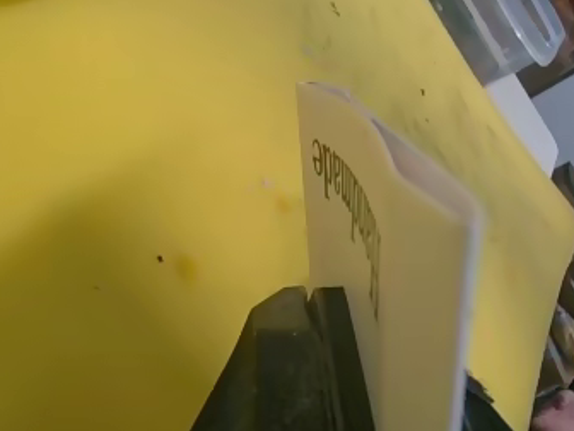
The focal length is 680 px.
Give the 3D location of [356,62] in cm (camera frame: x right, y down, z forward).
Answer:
(2.6, -5.6, 25.3)

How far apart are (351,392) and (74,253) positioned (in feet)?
0.199

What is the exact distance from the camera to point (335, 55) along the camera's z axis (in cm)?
24.1

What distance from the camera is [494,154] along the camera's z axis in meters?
0.346

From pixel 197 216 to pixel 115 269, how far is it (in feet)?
0.090

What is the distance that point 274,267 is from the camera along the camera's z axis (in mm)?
151

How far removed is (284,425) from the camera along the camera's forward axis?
63mm

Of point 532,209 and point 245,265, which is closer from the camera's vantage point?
point 245,265

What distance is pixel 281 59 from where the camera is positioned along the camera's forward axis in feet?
0.670

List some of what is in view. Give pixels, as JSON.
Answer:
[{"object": "matchbox", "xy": [398, 354]}]

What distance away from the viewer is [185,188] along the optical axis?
13.9cm

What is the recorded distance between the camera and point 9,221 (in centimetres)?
10.2

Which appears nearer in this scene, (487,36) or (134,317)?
(134,317)

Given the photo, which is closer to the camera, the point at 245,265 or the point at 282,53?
the point at 245,265

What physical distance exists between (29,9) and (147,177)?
4.0cm

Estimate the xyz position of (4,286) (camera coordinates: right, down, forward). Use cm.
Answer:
(-4.1, 1.0, 9.6)

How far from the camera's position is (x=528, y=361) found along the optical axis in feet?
0.819

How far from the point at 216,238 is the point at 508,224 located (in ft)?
0.664
